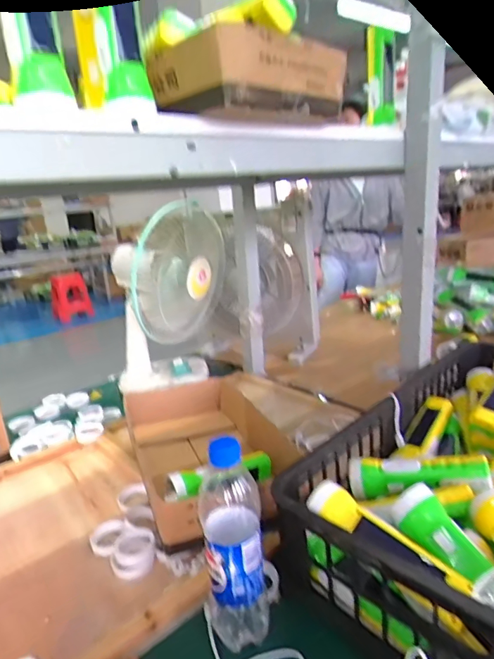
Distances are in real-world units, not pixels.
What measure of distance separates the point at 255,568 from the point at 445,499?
0.250 m

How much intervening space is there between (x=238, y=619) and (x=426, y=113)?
0.731 metres

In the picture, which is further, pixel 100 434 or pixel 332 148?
pixel 100 434

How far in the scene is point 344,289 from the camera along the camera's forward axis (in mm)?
2644

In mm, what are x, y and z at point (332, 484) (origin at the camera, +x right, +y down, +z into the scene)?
(96, 174, 499)

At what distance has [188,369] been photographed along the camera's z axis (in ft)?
3.939

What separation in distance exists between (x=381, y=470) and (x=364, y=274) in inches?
86.61

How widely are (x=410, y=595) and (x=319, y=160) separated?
0.506 m

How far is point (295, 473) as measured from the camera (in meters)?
0.559

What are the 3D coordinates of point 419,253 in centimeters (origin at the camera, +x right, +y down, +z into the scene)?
(29.1, -12.9, 75.4)

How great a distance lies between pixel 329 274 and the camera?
2602mm

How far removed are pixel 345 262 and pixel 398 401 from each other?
197.2cm

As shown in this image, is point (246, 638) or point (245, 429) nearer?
point (246, 638)

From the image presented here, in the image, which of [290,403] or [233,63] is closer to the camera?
[233,63]

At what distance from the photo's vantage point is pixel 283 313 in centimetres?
131.0

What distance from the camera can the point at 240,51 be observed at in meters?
0.432

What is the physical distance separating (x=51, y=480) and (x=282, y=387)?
1.778ft

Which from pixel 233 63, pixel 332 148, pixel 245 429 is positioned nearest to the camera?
pixel 233 63

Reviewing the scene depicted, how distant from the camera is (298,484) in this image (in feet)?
1.819

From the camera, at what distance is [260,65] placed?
448 millimetres

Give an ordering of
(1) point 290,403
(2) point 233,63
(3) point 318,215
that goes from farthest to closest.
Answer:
(3) point 318,215
(1) point 290,403
(2) point 233,63

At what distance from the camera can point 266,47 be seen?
45.1cm

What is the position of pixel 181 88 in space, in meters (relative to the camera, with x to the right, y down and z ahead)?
(-0.068, -0.250, 0.463)
